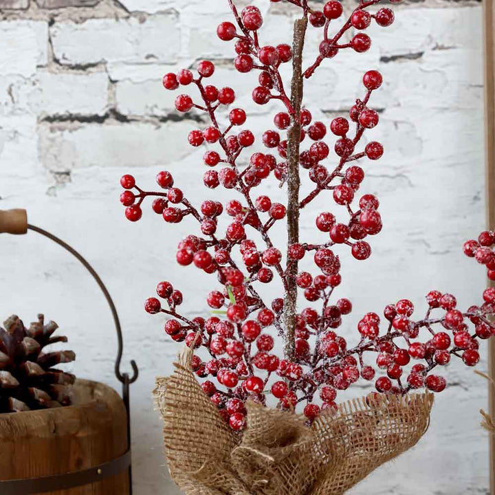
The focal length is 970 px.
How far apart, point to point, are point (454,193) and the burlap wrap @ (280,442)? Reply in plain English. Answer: The straight-line distance between point (454,193) and the burlap wrap @ (280,442) is 43.9 cm.
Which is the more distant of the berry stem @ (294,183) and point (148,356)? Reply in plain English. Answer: Looking at the berry stem @ (294,183) and point (148,356), the one further back is point (148,356).
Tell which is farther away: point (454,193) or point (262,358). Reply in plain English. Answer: As for point (454,193) and point (262,358), the farther away is point (454,193).
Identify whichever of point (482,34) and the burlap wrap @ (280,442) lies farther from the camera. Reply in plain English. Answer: Looking at point (482,34) and the burlap wrap @ (280,442), the one further back is point (482,34).
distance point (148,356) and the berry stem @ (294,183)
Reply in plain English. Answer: As the crow flies, point (148,356) to the berry stem @ (294,183) is 37.2 cm.
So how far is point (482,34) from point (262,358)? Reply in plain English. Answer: Taking depth into account, point (482,34) and point (262,358) are 49.7 cm apart.
